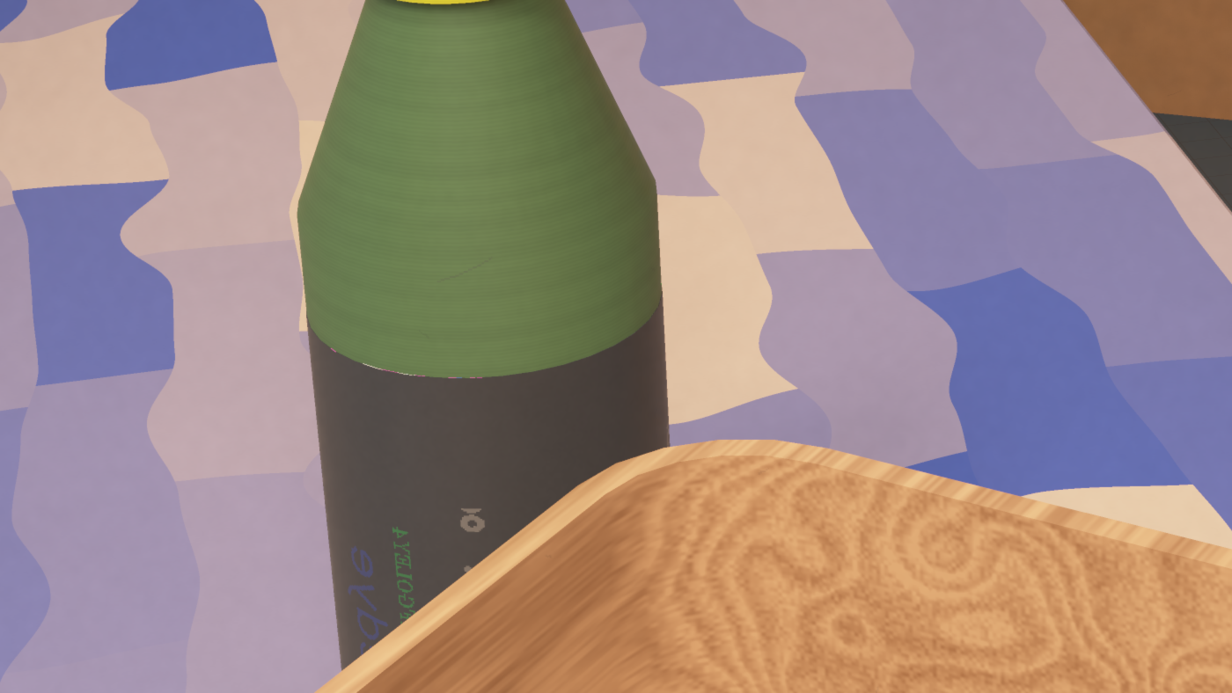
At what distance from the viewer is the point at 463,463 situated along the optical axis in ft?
1.577

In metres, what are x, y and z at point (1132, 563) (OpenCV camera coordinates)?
(0.065, 0.027, 0.437)

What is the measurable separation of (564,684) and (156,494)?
0.679ft

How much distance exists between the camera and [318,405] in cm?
49.7

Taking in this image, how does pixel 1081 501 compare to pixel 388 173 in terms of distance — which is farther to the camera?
pixel 1081 501

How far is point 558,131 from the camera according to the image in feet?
1.543

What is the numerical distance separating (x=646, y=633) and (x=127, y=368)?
0.249 meters

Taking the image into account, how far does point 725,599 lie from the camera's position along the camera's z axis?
1.549ft

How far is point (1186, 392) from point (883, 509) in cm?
22.0

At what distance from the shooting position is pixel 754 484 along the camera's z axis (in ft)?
1.521

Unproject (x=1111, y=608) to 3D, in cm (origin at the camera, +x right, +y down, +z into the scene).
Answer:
(6.3, 3.3, 44.2)

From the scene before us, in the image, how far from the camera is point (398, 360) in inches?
18.75

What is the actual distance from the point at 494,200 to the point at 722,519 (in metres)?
0.053

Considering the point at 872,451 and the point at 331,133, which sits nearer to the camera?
the point at 331,133

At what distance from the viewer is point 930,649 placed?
461mm

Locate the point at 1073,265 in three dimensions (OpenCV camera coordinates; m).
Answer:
(0.094, -0.017, 0.715)

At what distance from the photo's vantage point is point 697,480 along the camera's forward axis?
0.463 m

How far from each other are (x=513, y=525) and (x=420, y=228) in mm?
46

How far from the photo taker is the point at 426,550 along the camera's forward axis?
0.489 metres
